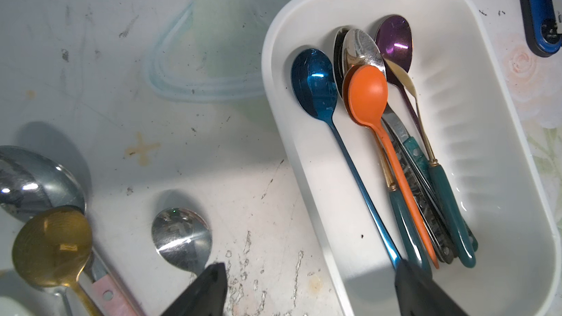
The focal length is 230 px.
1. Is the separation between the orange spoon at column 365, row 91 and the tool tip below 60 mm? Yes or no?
No.
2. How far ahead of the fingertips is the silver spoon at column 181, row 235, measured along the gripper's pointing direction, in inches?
Approximately 2.0 in.
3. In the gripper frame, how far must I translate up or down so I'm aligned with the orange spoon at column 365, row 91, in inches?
Up by 1.3 in.
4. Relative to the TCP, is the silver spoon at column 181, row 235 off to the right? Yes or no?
No.
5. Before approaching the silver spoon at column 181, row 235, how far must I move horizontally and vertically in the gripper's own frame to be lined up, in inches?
Left by 3.5 in and down by 1.7 in.
